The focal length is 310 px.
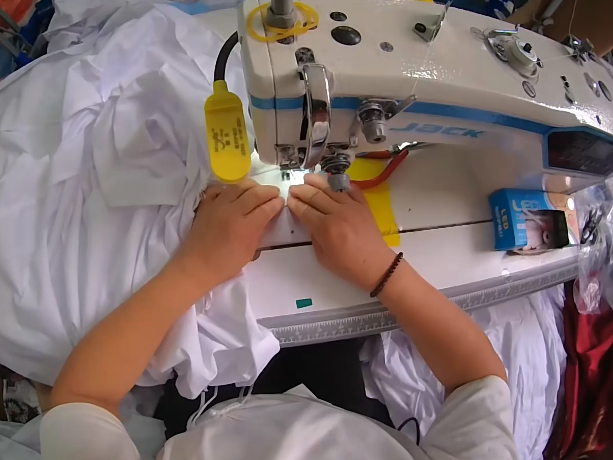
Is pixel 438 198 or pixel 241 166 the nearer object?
pixel 241 166

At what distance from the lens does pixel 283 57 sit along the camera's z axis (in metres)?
0.15

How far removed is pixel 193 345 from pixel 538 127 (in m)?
0.38

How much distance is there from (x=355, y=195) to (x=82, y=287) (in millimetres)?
342

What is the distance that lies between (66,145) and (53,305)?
21.0 centimetres

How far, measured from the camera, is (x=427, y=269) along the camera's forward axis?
36.1 cm

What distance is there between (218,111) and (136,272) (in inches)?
8.97

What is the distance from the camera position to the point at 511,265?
0.38 m

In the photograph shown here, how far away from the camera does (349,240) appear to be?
0.31 metres

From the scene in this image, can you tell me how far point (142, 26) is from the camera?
0.34 metres

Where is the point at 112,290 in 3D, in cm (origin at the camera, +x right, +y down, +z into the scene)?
(-23.5, 7.3, 32.4)

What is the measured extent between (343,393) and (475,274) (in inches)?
12.47

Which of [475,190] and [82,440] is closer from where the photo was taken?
[82,440]

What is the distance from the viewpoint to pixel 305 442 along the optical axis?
0.25 metres

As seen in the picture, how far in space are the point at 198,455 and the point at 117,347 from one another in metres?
0.14

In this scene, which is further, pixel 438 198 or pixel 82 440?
pixel 438 198

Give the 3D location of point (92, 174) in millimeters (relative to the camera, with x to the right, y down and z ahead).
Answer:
(-265, -75, 322)

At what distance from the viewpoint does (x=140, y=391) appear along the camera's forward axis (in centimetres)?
54.3

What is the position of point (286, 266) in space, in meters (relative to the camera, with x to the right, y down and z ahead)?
(-0.023, 0.042, 0.356)

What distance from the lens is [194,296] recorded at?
30.4cm

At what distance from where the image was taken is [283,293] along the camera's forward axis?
348mm
